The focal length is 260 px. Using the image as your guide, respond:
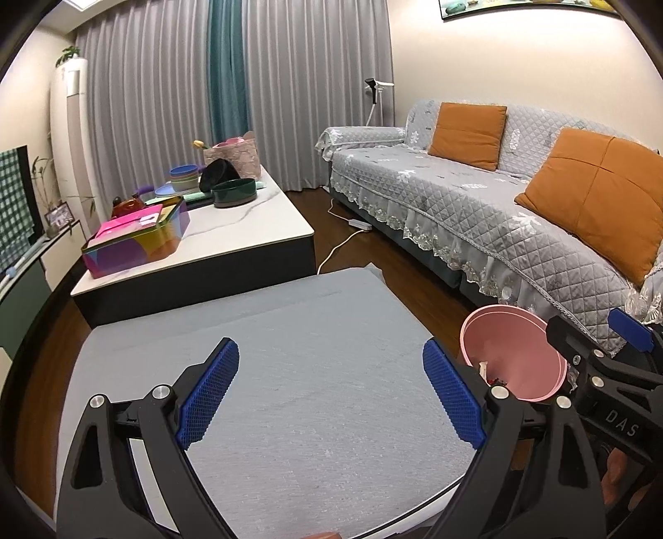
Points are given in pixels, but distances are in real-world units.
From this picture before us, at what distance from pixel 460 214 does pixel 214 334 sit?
76.7 cm

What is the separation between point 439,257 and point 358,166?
746mm

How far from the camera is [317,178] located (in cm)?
229.6

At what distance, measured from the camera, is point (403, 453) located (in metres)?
0.228

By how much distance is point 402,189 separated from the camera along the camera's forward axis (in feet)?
3.321

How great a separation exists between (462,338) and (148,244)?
2.045 feet

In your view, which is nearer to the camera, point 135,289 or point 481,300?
point 135,289

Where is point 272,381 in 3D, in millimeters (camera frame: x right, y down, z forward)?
(-84, 155, 325)

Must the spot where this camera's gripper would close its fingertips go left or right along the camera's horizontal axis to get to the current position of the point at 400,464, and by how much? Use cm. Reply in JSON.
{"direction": "right", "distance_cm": 7.6}

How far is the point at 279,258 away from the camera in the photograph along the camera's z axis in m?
0.492

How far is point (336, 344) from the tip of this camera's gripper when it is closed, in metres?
0.262

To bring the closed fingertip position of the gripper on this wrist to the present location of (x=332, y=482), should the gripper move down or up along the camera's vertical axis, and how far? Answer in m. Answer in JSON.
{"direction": "down", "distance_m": 0.194}

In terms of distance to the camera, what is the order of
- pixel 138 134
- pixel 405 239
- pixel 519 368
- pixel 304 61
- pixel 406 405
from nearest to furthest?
pixel 406 405 < pixel 519 368 < pixel 405 239 < pixel 138 134 < pixel 304 61

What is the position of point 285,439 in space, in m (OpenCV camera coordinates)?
(-0.055, 0.200, 0.251)

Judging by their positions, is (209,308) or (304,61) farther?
(304,61)

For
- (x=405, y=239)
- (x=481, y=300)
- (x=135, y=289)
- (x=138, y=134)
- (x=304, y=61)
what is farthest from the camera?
(x=304, y=61)

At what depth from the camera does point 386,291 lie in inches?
19.23

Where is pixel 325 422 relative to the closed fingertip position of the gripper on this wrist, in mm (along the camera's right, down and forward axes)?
(-7, 151, 141)

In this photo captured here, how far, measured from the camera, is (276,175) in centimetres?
216.3

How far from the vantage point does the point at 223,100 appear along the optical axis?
1576mm

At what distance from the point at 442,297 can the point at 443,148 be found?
96.6cm

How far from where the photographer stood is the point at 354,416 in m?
0.277

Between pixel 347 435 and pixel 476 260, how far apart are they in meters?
0.679

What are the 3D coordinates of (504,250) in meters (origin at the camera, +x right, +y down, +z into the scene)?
(0.487, -0.055, 0.600)

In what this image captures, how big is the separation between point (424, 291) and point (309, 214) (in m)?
1.061

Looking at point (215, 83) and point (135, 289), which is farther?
point (215, 83)

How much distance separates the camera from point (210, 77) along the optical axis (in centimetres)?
145.5
